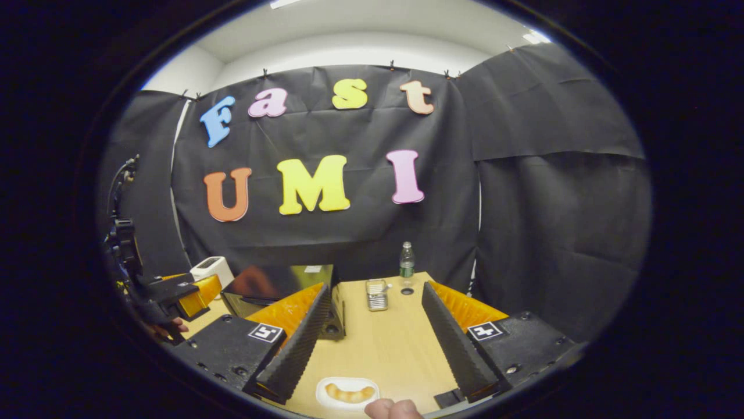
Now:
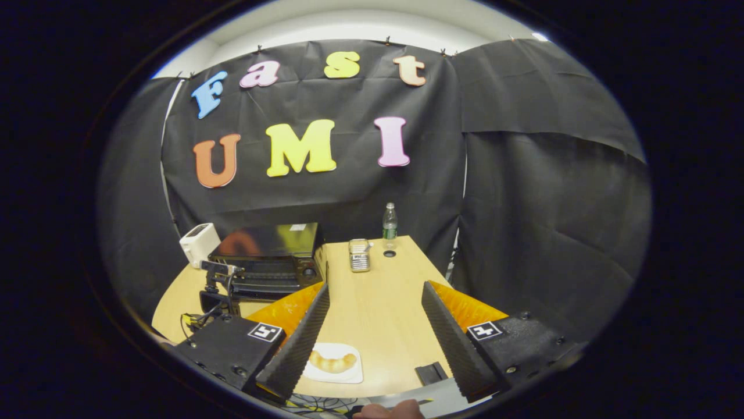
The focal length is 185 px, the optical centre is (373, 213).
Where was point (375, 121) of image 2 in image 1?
[387, 155]
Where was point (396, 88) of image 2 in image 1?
[406, 118]
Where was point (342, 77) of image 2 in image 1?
[351, 107]
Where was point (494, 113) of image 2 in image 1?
[504, 138]
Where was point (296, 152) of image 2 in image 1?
[309, 189]
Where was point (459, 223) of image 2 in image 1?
[476, 254]
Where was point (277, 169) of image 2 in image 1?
[290, 207]
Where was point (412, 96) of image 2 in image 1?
[422, 125]
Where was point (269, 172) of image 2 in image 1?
[282, 210]
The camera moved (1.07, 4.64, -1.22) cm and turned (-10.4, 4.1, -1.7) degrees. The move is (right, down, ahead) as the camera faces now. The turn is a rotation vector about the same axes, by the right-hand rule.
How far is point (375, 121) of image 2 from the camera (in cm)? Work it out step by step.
Same point in image 1: (387, 155)
Lens distortion: too large to triangulate
Depth by eye ≈ 84.9 cm
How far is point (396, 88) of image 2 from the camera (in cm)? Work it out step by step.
Same point in image 1: (406, 118)
Lens distortion: too large to triangulate
Depth by eye ≈ 82.1 cm
